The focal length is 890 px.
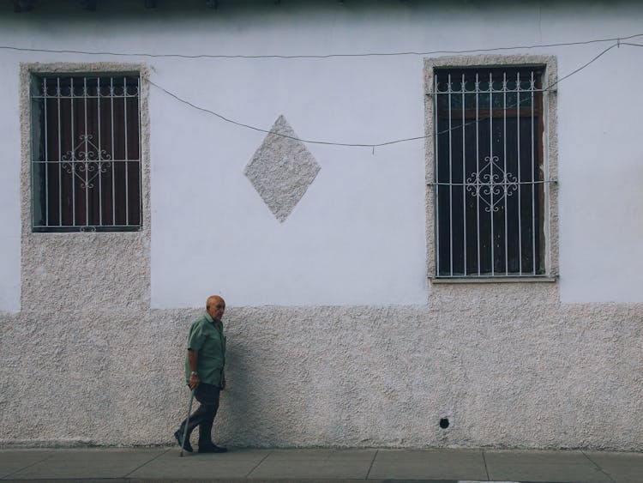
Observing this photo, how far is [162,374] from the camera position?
8.70 metres

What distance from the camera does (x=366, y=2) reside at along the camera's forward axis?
8703 mm

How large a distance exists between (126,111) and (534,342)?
461 centimetres

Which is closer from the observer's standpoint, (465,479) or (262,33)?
(465,479)

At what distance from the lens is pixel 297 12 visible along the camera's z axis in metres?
8.76

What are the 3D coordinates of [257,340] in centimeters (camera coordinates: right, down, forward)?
(-62, 96, 866)

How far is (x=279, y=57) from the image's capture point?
875 cm

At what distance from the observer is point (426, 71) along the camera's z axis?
8.62 m

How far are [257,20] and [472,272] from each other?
3.26 meters

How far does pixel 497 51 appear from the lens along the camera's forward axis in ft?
28.2

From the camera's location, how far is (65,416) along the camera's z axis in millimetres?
8750

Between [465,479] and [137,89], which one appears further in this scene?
[137,89]

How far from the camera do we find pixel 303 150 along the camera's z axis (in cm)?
871

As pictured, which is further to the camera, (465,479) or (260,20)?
(260,20)

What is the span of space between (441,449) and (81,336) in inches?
144

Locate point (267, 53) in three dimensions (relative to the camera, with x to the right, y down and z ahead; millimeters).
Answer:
(-526, -1844, 8766)

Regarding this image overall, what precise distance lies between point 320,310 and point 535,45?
328 cm

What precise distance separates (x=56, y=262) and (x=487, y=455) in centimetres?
455

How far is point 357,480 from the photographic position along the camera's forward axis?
715 centimetres

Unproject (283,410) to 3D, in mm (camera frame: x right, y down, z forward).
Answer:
(-368, 1630, 8609)

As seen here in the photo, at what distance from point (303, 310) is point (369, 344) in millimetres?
708
